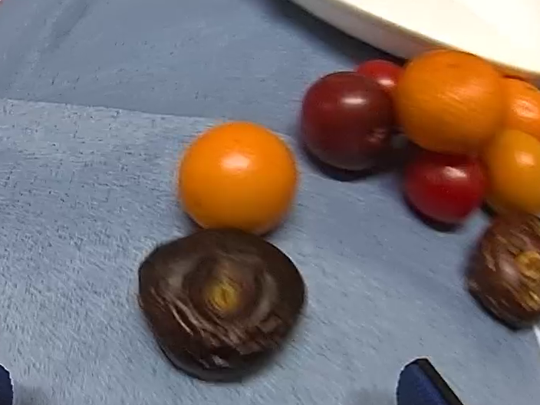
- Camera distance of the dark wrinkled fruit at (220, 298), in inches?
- About 4.9 in.
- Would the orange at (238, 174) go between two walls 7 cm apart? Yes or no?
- Yes.
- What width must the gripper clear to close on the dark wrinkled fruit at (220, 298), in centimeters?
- roughly 4.3 cm
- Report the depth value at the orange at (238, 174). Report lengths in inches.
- 5.5 in, roughly.
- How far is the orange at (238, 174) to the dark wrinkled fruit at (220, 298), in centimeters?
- About 3.8 cm.
